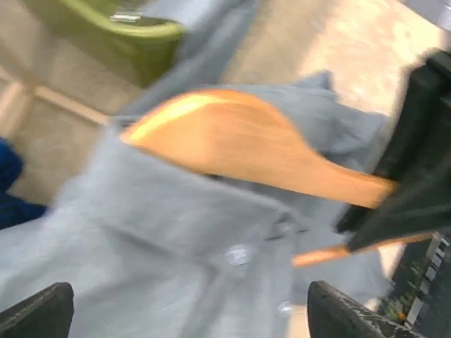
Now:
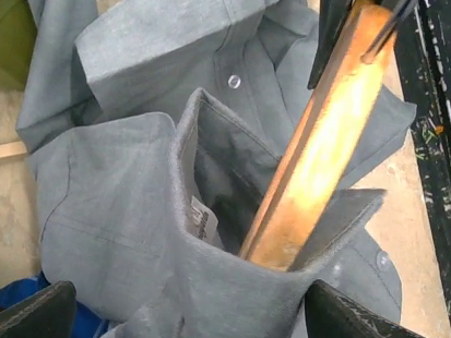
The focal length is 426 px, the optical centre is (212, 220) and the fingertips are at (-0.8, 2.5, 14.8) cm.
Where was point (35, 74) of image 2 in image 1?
[154, 91]
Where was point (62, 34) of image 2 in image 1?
[185, 82]
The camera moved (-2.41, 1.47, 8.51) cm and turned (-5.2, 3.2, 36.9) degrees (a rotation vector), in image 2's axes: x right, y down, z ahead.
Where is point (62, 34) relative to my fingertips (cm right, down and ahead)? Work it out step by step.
Match in image 1: (185, 82)
Lens distortion: small
Without the rotation = (185, 82) rotated by (5.2, -3.2, -36.9) degrees = (68, 93)
Parallax in y = 93 - 34 = 59 px
Pixels from centre = 93 - 220 = -127 px
Depth = (focal length × move down - pixels from centre × move ahead) / parallax = (426 × 1.47 - (-127) × 8.51) / 59 = (626.22 - (-1080.77)) / 59 = 1706.99 / 59 = 28.9 cm
Right of the camera ≈ -10.3 cm
Down from the camera ≈ -12.8 cm
From the fingertips = (right, down, depth) - fingertips = (-10.3, -12.8, 28.9) - (-0.8, 2.5, 14.8) = (-9.5, -15.3, 14.1) cm
If I closed now, would that point be between the fingertips? no
